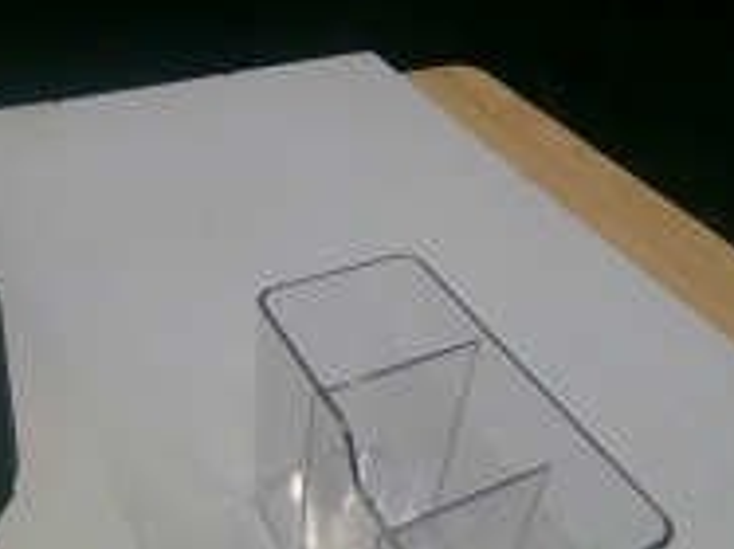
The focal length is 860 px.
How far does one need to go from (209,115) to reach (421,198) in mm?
162

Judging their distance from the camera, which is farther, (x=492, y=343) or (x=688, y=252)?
(x=688, y=252)

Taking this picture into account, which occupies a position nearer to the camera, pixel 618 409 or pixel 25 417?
pixel 25 417

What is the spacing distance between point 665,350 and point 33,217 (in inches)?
13.41

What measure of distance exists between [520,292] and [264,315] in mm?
227

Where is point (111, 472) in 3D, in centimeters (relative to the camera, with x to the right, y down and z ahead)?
(-10.2, 7.9, 33.4)

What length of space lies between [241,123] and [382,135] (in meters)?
0.097

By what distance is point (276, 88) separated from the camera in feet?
2.042

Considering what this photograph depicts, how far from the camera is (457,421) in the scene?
0.281 m

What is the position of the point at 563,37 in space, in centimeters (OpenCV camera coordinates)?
(33.8, -41.3, 151.0)

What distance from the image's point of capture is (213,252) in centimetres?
45.6

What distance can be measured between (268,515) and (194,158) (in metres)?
0.281

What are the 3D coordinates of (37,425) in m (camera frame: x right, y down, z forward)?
(-0.138, 0.063, 0.346)

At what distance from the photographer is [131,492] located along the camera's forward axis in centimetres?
32.8

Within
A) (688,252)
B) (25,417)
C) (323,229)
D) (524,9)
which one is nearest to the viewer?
(25,417)

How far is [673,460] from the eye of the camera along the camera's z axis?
0.379 m

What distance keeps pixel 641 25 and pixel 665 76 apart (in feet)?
0.326

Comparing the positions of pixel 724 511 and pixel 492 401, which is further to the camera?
pixel 724 511

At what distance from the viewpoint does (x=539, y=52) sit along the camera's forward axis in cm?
148.1

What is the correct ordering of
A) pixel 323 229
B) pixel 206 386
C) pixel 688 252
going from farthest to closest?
pixel 688 252 → pixel 323 229 → pixel 206 386

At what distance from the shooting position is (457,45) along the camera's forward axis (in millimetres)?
1268

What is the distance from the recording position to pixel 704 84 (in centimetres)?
150.7

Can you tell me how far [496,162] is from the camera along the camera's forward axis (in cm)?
57.2
